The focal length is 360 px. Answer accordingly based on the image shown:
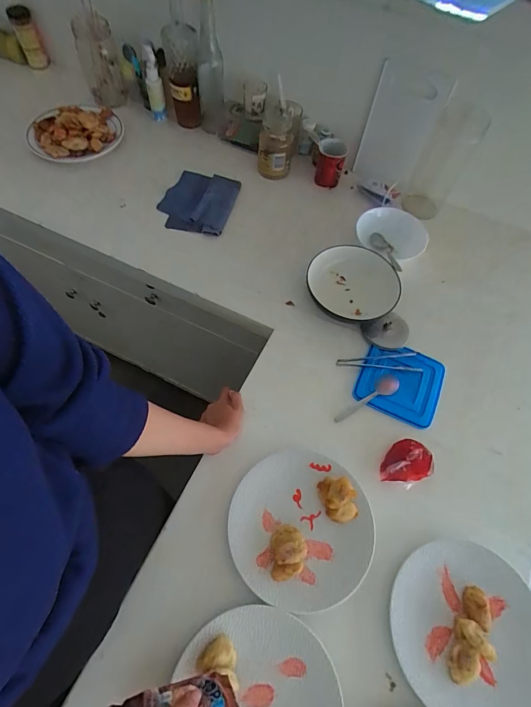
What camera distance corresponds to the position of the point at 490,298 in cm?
70.0

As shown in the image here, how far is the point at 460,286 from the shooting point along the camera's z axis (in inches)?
27.99

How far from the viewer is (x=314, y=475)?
554 mm

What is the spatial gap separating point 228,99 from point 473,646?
41.59 inches

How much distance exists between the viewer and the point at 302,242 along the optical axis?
83.0cm

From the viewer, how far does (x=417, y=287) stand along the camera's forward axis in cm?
69.8

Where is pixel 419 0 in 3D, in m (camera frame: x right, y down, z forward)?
(0.228, -0.523, 0.541)

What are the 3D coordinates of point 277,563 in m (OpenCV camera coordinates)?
(0.015, 0.272, 0.472)

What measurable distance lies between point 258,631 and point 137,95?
1.130 meters

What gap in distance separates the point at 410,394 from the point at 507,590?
29.4 centimetres

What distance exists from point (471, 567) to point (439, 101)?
88.1 cm

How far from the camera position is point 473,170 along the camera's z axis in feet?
2.636

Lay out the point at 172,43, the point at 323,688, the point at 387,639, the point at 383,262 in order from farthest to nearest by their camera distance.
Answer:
the point at 172,43 → the point at 383,262 → the point at 387,639 → the point at 323,688

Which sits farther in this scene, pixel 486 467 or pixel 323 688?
pixel 486 467

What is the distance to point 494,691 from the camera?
0.448 meters

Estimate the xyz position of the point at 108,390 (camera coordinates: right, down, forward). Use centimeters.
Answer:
(-14.6, 3.5, 34.0)

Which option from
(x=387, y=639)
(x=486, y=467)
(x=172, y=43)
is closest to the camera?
(x=387, y=639)

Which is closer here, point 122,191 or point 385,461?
point 385,461

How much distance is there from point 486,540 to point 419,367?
278 mm

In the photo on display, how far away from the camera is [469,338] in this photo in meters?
0.680

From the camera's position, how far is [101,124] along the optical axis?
866 mm

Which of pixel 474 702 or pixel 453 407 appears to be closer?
pixel 474 702

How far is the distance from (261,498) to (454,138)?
78.8 centimetres
